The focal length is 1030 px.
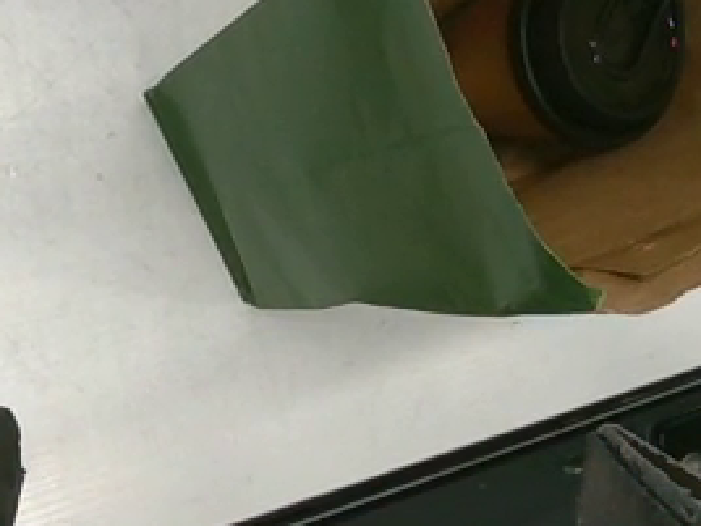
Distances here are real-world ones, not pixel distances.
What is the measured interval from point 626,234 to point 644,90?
13.3 centimetres

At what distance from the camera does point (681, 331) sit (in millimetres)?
605

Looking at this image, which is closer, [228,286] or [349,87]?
[349,87]

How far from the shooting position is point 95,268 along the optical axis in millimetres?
461

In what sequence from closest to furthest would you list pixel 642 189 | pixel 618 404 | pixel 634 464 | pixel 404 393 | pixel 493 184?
1. pixel 634 464
2. pixel 493 184
3. pixel 642 189
4. pixel 404 393
5. pixel 618 404

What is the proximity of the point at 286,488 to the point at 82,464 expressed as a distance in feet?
0.331

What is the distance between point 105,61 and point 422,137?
24.4 cm

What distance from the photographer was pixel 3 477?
0.141 metres

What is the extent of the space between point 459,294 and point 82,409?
23.1cm

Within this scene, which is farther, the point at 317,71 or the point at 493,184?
the point at 317,71

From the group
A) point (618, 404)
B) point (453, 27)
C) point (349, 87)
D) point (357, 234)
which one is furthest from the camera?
point (618, 404)

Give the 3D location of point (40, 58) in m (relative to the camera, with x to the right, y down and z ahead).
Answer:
(-0.136, -0.089, 0.453)

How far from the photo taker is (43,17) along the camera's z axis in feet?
1.489

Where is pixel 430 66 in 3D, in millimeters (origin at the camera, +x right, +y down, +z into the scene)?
(19, -46, 248)

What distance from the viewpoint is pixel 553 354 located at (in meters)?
0.566

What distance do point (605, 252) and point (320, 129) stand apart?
0.304 feet

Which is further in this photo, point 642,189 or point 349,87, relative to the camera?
point 642,189

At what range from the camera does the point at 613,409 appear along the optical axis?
585 millimetres

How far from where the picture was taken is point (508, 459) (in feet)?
1.814

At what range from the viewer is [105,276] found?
0.463 metres

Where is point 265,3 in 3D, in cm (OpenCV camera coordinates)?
(-2.5, -7.7, 31.2)

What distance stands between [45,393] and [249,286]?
4.02 inches

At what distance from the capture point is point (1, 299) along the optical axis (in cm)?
44.4
